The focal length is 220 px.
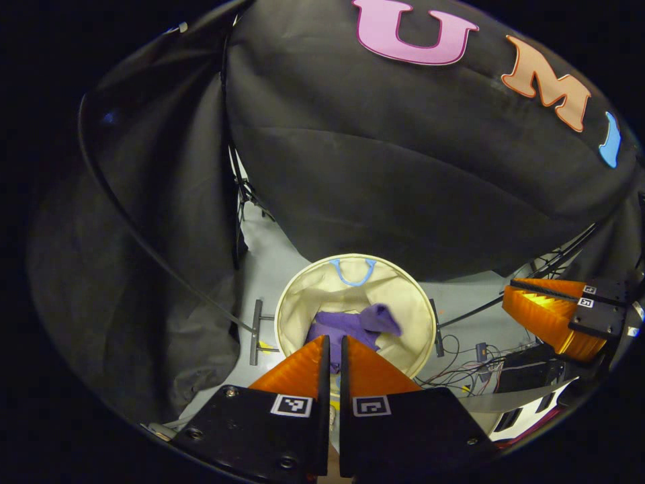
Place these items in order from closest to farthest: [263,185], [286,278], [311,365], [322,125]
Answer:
[311,365]
[322,125]
[263,185]
[286,278]

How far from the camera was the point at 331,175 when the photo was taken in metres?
0.444

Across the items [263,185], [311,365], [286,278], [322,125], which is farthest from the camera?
[286,278]

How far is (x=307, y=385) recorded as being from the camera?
0.084 m

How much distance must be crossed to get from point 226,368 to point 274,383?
71.7 centimetres

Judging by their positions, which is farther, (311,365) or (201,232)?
(201,232)

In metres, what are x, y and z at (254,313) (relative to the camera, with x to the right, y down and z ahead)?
(-0.223, 0.259, 0.636)

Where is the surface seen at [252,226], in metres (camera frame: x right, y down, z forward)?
(-0.237, -0.061, 0.703)

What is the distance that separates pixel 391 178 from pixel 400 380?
0.429m

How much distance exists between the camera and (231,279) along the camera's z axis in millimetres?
637

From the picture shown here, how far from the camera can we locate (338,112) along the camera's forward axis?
1.135ft

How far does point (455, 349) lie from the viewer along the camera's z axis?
1.930ft

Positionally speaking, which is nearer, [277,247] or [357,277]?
[357,277]

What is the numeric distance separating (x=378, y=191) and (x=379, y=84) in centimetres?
26.4

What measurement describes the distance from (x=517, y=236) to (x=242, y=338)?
979 millimetres

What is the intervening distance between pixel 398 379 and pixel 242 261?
0.670 m

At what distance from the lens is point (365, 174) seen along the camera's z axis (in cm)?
43.0

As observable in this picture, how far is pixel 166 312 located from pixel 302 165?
522 millimetres

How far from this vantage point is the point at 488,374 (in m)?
0.548

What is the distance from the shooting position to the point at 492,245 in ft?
1.679

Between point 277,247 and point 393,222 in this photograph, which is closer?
point 393,222

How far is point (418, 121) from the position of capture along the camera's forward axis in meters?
0.322

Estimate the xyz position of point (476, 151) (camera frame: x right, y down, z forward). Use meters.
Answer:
(0.328, -0.227, 0.339)
